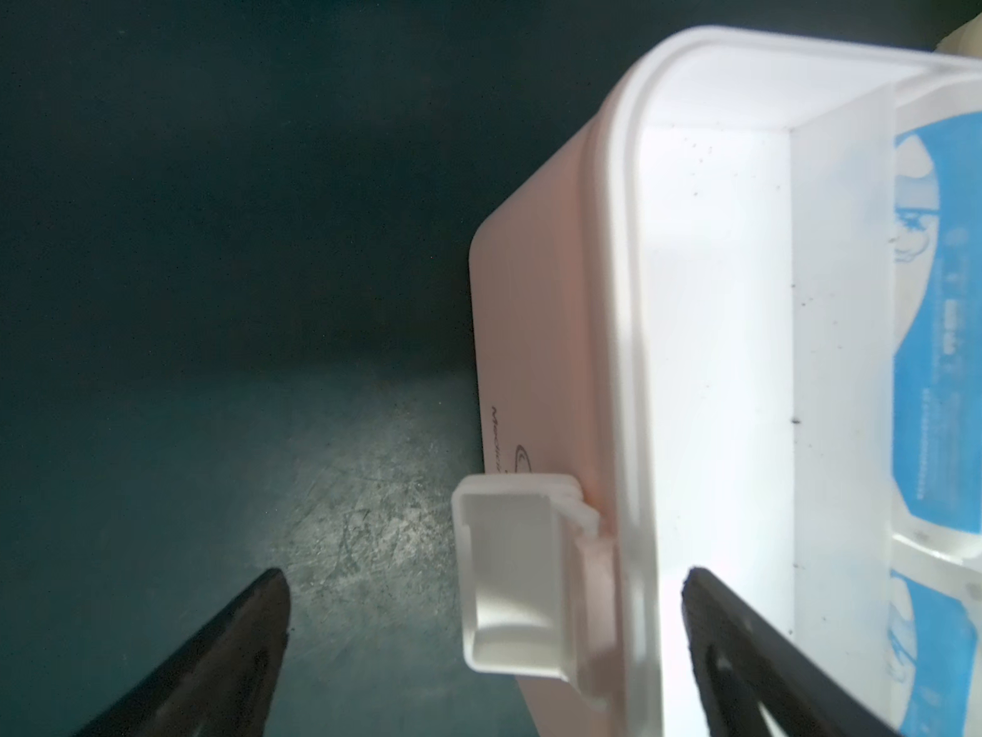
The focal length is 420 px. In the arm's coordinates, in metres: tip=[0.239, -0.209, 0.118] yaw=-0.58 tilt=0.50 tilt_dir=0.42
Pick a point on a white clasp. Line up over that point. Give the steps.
White clasp: at (513, 584)
Spot straight below the gripper: (474, 580)
Gap right in the image ≈ 0.009 m
Gap up in the image ≈ -0.001 m
Image right, in the arm's axes = (cos(yaw), sin(yaw)) = (cos(-0.58), sin(-0.58)) = (0.836, -0.548)
Image up, in the arm's axes = (-sin(yaw), cos(yaw)) = (0.548, 0.836)
Move = gap right * image right + gap up * image up = 0.009 * (0.836, -0.548) + (-0.001) * (0.548, 0.836) = (0.007, -0.006) m
Target = tip + move = (0.239, -0.209) + (0.007, -0.006) = (0.246, -0.215) m
Length of the move = sqrt(0.007^2 + (-0.006)^2) = 0.009 m
Lined up already (within 0.02 m)? 0.009 < 0.02, so yes
